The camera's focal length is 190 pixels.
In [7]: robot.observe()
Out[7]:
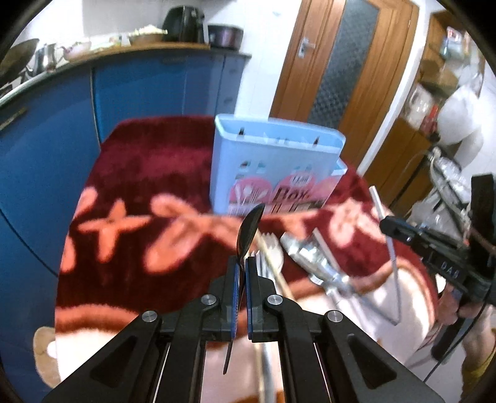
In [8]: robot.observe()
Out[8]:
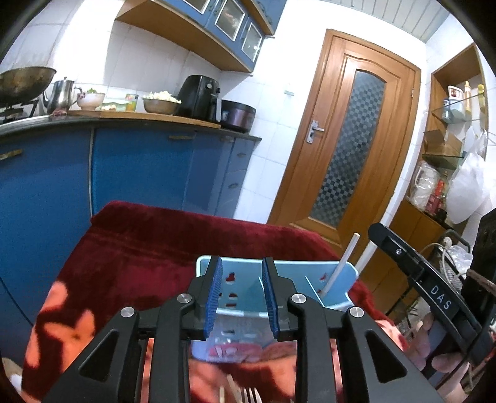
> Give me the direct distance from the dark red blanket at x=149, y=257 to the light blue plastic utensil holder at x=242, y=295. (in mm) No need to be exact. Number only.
169
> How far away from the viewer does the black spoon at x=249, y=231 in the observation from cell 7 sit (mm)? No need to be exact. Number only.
120
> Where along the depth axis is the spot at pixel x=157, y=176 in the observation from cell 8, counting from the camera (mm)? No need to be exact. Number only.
654
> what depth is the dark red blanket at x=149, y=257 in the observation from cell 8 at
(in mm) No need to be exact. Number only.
273
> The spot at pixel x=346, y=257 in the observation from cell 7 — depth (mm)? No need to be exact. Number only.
232
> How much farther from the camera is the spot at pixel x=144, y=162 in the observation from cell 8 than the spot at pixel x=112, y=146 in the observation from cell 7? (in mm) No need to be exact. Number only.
266
